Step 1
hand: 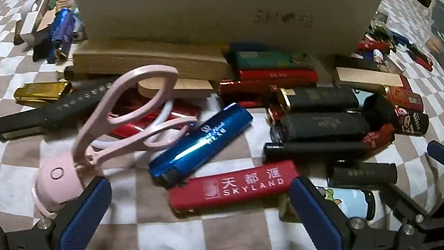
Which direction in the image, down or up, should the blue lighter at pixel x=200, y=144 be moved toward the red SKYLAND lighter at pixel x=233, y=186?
Down
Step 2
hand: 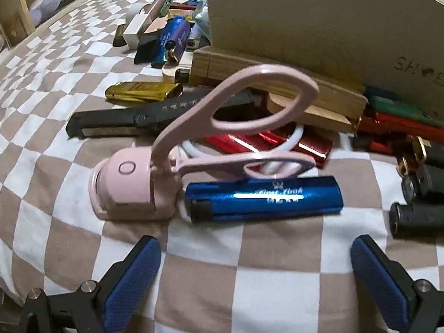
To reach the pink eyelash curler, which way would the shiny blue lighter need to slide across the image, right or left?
Left
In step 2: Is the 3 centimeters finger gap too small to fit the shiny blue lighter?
No
